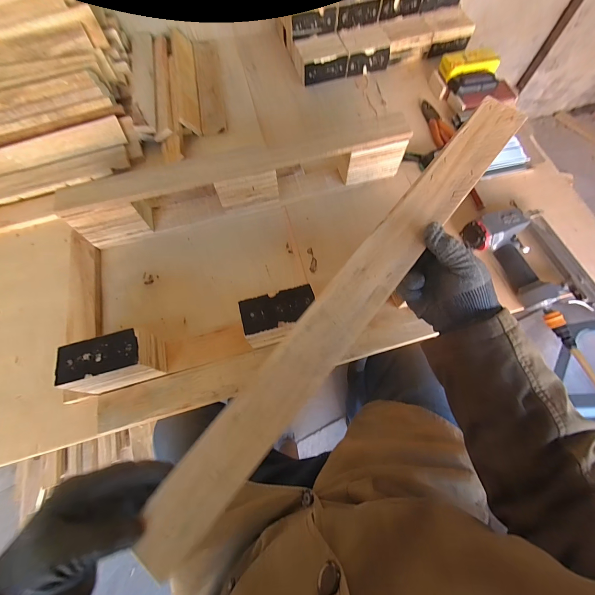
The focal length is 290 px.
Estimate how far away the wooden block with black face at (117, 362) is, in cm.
44.8
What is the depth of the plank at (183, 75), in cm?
73.6
